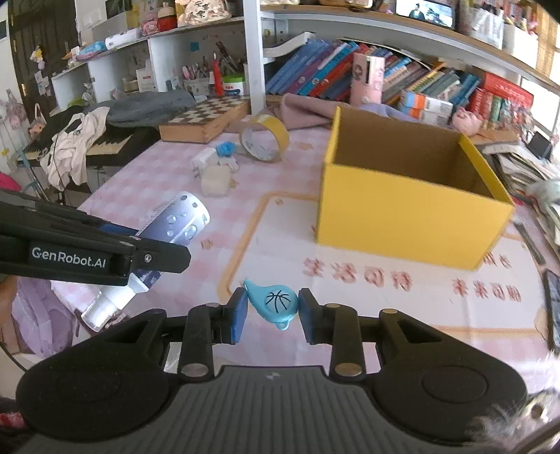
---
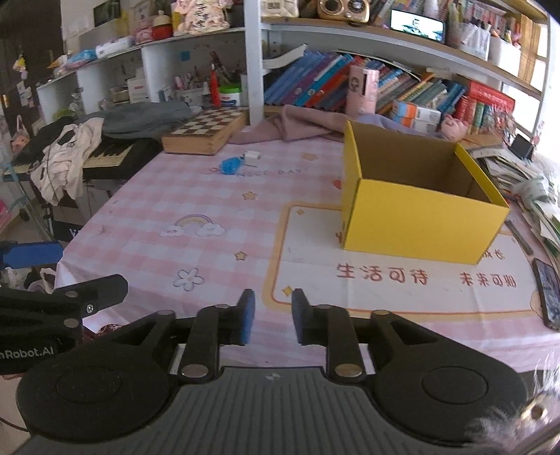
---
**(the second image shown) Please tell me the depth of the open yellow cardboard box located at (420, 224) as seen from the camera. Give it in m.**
0.306

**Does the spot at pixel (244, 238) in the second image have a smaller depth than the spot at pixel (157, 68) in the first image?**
yes

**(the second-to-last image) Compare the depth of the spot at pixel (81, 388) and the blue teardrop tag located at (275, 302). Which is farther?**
blue teardrop tag located at (275, 302)

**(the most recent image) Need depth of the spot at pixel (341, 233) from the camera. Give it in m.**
0.384

